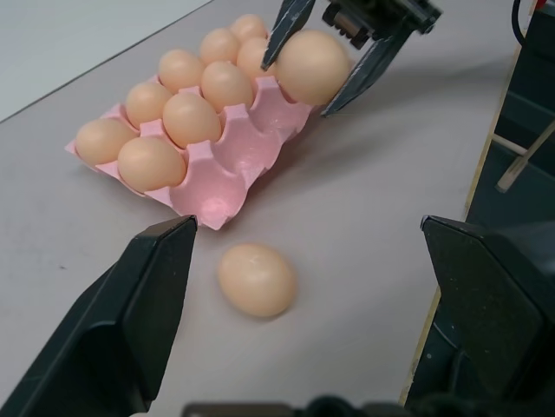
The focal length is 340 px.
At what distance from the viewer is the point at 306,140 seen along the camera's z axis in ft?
0.945

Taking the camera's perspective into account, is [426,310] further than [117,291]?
Yes

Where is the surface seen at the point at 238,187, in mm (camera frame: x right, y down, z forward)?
(-26, -15, 227)

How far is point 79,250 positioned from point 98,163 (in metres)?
0.059

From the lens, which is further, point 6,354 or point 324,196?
point 324,196

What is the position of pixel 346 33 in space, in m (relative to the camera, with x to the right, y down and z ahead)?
(0.045, -0.115, 0.221)

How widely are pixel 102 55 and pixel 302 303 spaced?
340mm

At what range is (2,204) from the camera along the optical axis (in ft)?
0.794

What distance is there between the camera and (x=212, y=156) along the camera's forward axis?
0.233m

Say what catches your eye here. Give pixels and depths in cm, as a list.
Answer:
- carton (217,186): 23.5 cm

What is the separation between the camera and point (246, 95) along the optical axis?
26.8cm

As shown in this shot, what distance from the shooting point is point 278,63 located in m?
0.242

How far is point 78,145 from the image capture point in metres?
0.227

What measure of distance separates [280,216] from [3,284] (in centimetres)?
17.8

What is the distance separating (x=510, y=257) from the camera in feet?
0.236

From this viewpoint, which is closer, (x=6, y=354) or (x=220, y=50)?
(x=6, y=354)

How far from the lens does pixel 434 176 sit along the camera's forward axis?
10.53 inches

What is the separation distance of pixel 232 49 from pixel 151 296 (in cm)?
28.0
